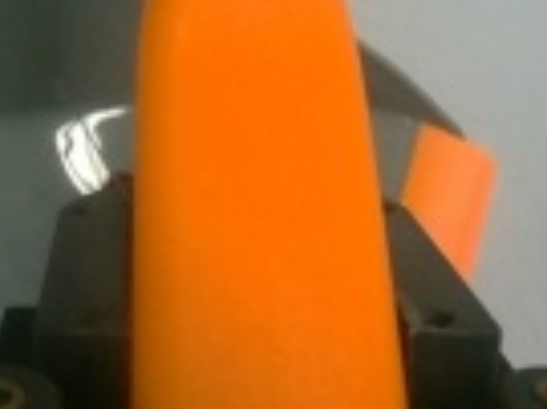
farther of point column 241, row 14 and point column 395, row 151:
Point column 395, row 151.
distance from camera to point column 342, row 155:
8 centimeters.
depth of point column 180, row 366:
7 centimeters.
